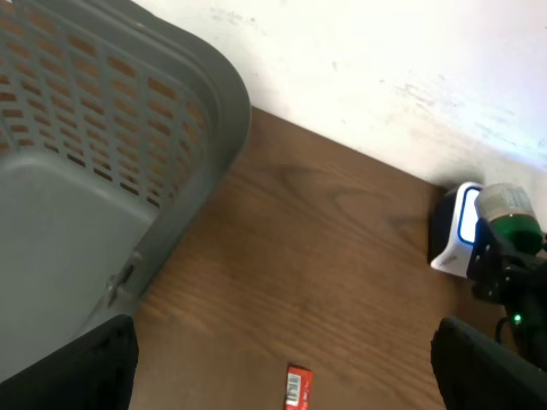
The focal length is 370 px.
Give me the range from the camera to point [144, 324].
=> 43.0 cm.
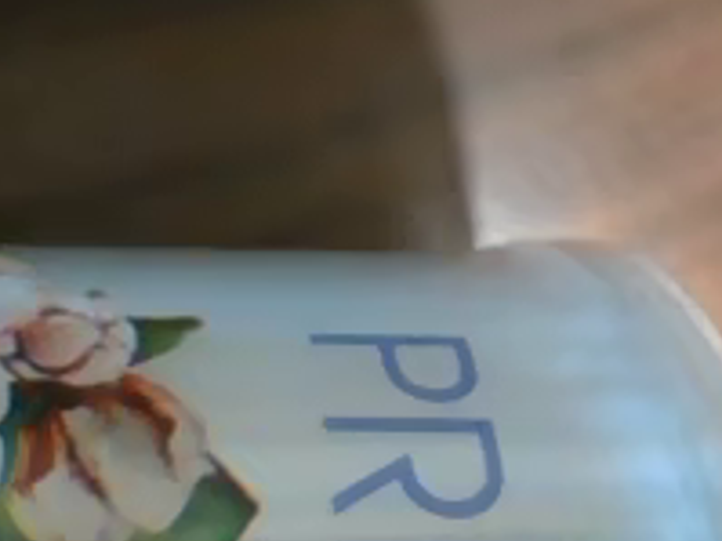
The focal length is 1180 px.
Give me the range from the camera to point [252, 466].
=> 7.5 cm.
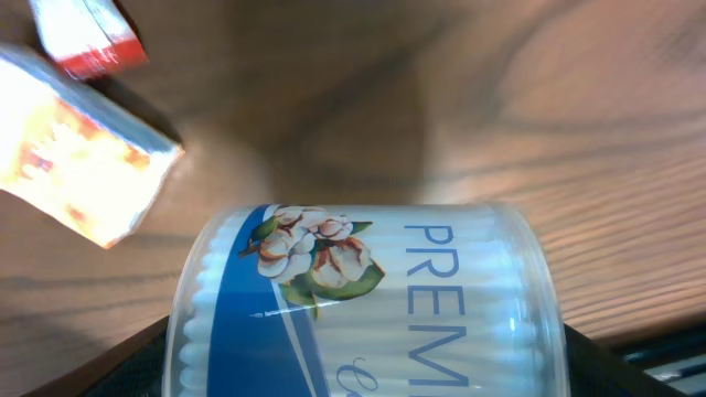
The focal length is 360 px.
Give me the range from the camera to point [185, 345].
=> 6.7 cm.
